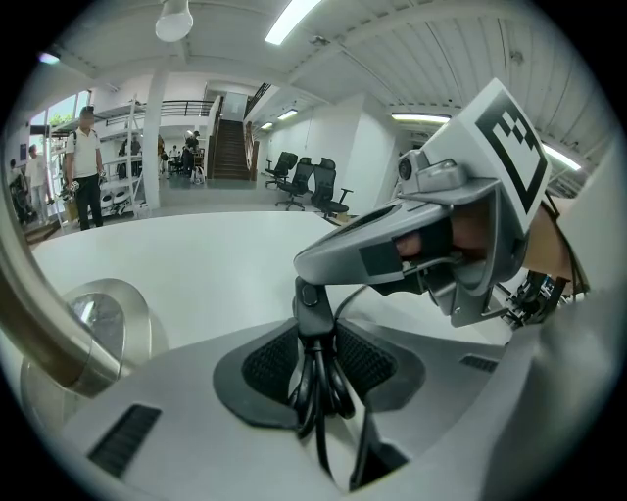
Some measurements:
> Estimate the distance from the camera to pixel (281, 272).
0.19 meters
> What's the length of the vector from pixel (192, 184) to pixel (289, 191)?
2.39 meters
> Depth estimate for pixel (306, 199), please.
3.67 meters
> So how far away from us is pixel (192, 184) in this picture?
2.75 meters
> Tell me how far into the scene pixel (293, 192) sits, measured from the camera.
3.01 meters
> depth from camera for pixel (365, 128)
2.49 meters
